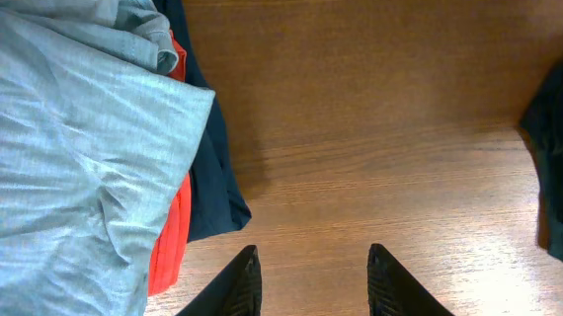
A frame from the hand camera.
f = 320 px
With the gripper held still, toward which side of the image should the orange-red garment at (168, 254) be moved to come in line with it?
=> right
Could you check if the navy garment at (220, 212) is to the left or right of the light grey-blue garment at (104, 121) in this image?
=> right
which direction in depth does the light grey-blue garment at (104, 121) travel to get to the navy garment at (220, 212): farther from the camera or closer to it?
=> farther
To reach the light grey-blue garment at (104, 121), which vertical direction in the picture must the navy garment at (220, 212) travel?
=> up
If the robot picked up the light grey-blue garment at (104, 121) and carried it over to the orange-red garment at (168, 254), would it move up or down in the image?
=> down
